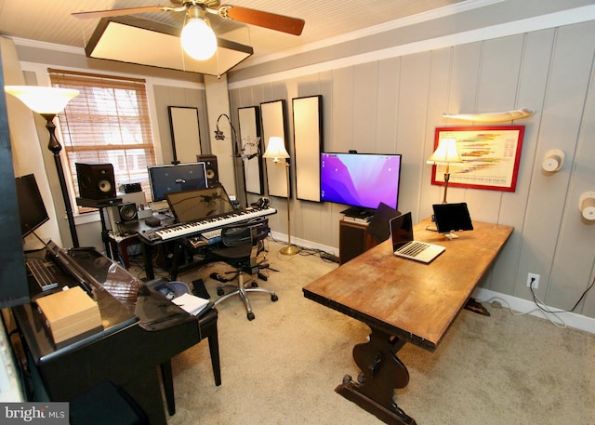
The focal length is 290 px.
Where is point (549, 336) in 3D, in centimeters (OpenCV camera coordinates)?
(194, 95, 224)

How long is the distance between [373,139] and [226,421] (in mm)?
2762

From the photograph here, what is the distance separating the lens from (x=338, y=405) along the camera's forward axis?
5.65 ft

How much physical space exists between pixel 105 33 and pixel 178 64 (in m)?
1.13

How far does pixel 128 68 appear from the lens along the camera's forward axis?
3.64 m

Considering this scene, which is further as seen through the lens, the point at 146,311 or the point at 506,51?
the point at 506,51

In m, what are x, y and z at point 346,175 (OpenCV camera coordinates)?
(0.55, -0.42, 3.26)

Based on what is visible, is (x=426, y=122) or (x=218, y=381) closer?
(x=218, y=381)

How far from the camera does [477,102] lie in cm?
245

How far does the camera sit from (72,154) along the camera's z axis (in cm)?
336

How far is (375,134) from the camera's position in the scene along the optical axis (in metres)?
3.12

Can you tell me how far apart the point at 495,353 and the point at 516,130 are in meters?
1.70

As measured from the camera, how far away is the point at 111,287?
152cm

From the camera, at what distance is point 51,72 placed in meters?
3.14

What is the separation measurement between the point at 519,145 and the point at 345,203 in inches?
65.2

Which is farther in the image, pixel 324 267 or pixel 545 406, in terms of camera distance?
pixel 324 267

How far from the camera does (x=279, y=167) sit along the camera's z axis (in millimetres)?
4035

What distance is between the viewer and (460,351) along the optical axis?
210cm

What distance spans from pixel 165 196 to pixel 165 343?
1907 millimetres

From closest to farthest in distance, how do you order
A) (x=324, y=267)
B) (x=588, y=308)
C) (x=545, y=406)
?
(x=545, y=406) < (x=588, y=308) < (x=324, y=267)

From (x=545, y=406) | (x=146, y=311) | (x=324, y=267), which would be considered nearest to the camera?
(x=146, y=311)

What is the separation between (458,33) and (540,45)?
60cm

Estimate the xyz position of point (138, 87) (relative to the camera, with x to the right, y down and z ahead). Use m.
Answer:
(-2.06, -1.62, 3.79)
